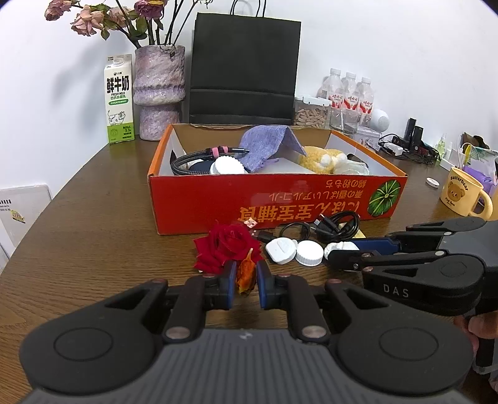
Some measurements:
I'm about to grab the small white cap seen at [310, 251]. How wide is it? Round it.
That'd be about 3 cm.
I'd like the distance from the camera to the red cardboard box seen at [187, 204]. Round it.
Close to 22 cm.
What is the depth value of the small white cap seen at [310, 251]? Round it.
It's 22 cm away.
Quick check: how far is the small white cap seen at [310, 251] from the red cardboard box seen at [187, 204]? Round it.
13 cm or so.
